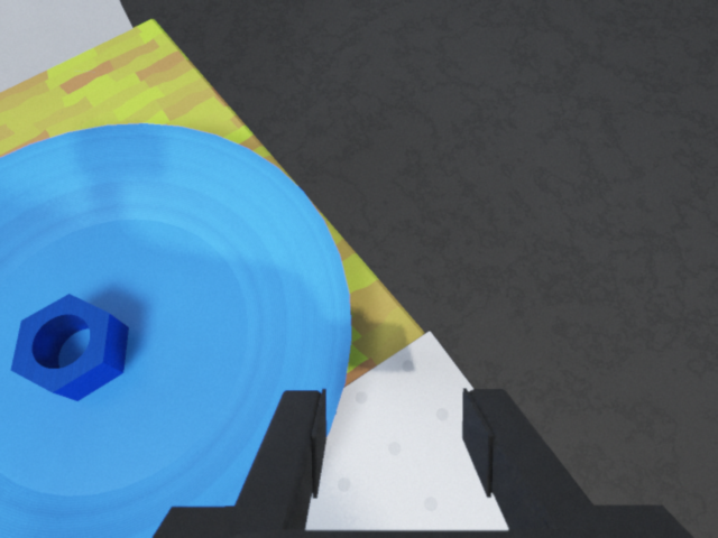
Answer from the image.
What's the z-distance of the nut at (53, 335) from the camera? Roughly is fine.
About 9 in
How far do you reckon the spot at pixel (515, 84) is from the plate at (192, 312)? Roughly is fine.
About 42 in
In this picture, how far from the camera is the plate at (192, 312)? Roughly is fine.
About 9 in
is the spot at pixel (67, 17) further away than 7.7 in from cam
Yep
